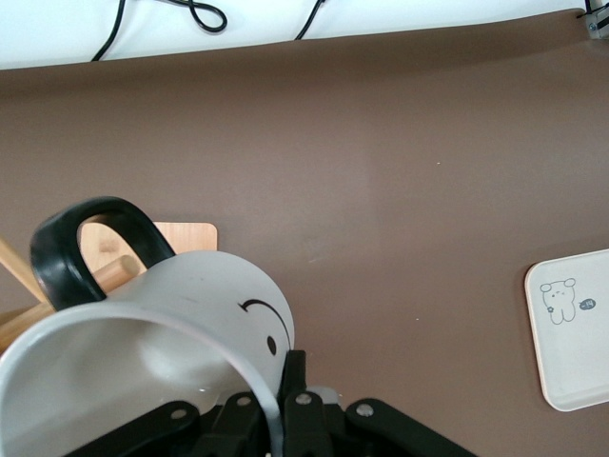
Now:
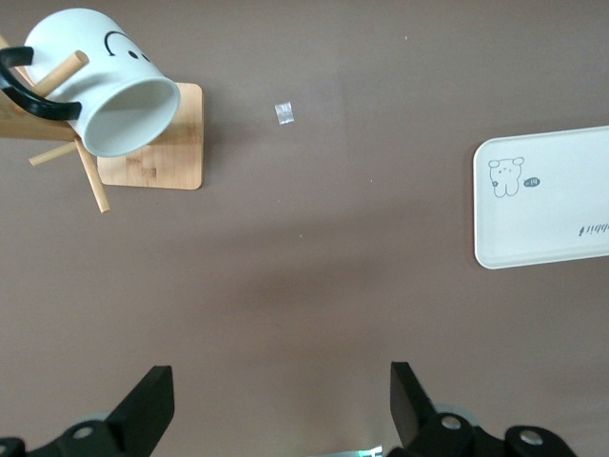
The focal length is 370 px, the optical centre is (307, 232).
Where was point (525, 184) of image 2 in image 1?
[581, 307]
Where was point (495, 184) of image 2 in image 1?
[550, 309]
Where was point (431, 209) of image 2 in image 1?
[487, 346]
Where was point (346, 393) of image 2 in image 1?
out of view
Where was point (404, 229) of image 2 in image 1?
[461, 373]
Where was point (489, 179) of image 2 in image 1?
[544, 304]
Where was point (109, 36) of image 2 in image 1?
moved
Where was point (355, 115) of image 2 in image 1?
[393, 246]
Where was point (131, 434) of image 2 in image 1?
on the gripper
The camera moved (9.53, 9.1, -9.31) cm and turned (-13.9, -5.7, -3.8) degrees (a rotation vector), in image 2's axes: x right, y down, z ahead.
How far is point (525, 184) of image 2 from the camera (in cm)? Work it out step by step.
Same point in image 1: (581, 307)
Lens distortion: small
Without the rotation = (581, 307) rotated by (13.9, 5.7, 3.8) degrees = (631, 239)
Parallax in x = 631 - 525 = 106 px
Pixels from centre = 631 - 307 = 324 px
Depth = (focal length × move right - pixels from centre × move ahead) / parallax = (370 × 9.53 - 324 × (-9.31)) / 106 = (3526.1 - (-3016.44)) / 106 = 6542.54 / 106 = 61.7 cm
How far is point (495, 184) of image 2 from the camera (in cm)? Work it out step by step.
Same point in image 1: (550, 309)
Lens distortion: small
Without the rotation = (550, 309) rotated by (13.9, 5.7, 3.8) degrees = (596, 238)
Parallax in x = 596 - 495 = 101 px
Pixels from centre = 596 - 307 = 289 px
Depth = (focal length × move right - pixels from centre × move ahead) / parallax = (370 × 9.53 - 289 × (-9.31)) / 101 = (3526.1 - (-2690.59)) / 101 = 6216.69 / 101 = 61.6 cm
